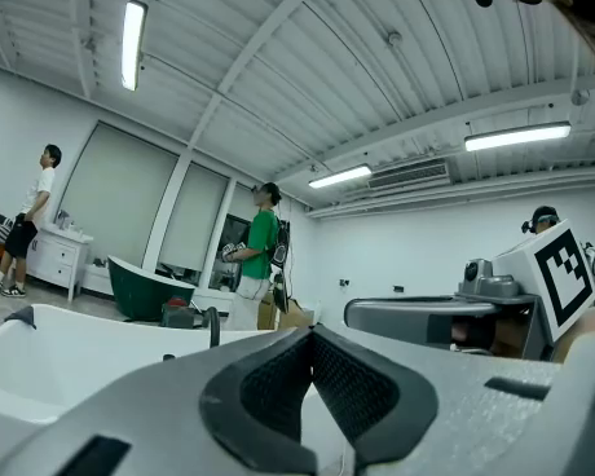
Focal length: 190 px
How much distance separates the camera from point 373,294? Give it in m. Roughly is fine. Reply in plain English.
About 3.5 m.
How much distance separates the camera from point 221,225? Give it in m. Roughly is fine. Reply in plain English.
About 3.6 m.
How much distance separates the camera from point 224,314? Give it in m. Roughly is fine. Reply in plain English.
About 3.5 m.
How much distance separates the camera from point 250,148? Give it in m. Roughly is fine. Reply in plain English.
About 3.2 m.
